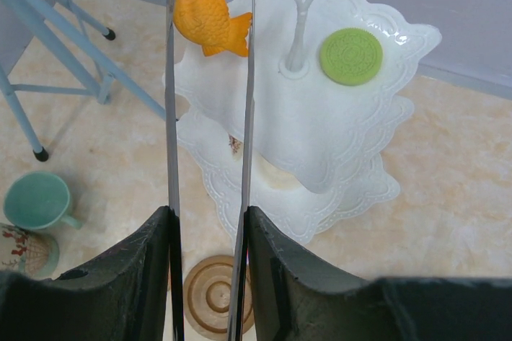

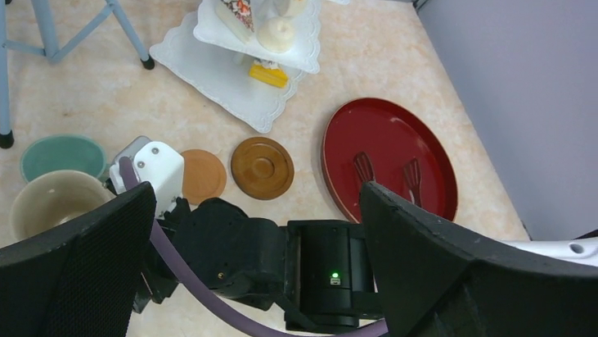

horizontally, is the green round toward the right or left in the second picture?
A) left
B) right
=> A)
